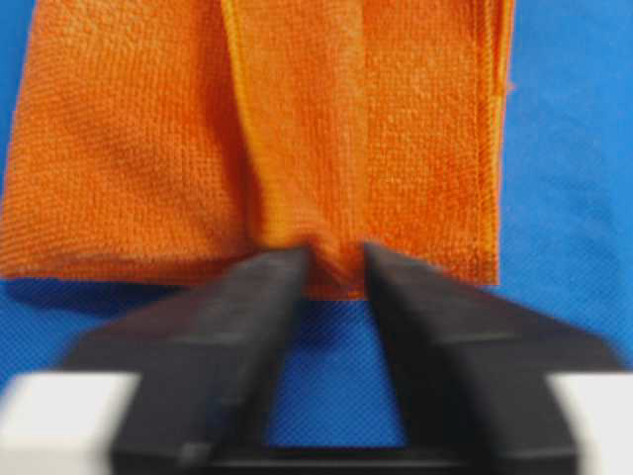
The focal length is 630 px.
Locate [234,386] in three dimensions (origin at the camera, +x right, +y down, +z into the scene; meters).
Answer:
(-0.010, 0.022, 0.089)

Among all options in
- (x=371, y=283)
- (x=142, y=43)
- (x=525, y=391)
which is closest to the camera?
(x=525, y=391)

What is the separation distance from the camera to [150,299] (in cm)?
18.5

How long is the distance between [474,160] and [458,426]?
3.72 inches

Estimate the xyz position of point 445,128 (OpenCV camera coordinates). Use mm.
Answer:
(38, -28, 170)

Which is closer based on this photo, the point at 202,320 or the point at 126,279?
the point at 202,320

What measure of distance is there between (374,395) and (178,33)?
11.5 centimetres

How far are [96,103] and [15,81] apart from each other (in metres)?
0.057

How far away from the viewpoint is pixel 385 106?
17.0 cm

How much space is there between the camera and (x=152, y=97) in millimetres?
172

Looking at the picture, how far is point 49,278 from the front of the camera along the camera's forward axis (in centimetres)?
18.8

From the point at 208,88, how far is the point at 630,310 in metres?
0.135

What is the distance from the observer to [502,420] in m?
0.084

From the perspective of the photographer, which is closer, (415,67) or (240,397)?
(240,397)

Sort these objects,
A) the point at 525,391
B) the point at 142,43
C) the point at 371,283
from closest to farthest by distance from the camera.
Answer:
the point at 525,391 < the point at 371,283 < the point at 142,43

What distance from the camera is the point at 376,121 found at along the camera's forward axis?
169 millimetres

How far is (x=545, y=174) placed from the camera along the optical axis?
193mm

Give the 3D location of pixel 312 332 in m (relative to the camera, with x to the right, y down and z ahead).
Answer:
(0.002, 0.029, 0.181)

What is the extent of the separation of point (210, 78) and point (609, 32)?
0.134 m

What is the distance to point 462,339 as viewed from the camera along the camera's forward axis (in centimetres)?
9.4

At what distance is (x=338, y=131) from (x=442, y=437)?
83 mm

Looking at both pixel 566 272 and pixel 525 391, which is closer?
pixel 525 391

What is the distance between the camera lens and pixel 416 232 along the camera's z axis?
0.531 feet
